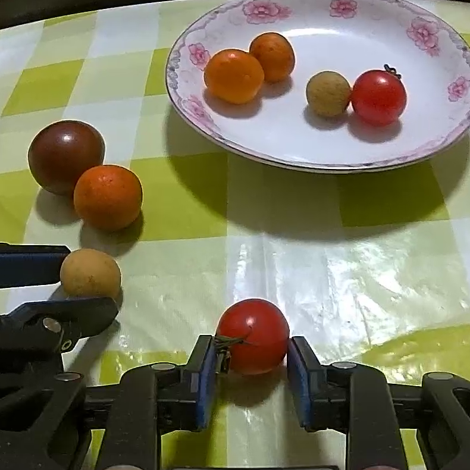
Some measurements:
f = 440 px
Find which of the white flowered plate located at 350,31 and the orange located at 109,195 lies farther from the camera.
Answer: the white flowered plate
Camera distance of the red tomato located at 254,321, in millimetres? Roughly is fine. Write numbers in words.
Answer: one hundred thirty-eight millimetres
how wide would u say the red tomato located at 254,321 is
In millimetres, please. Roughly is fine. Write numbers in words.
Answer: twenty-one millimetres
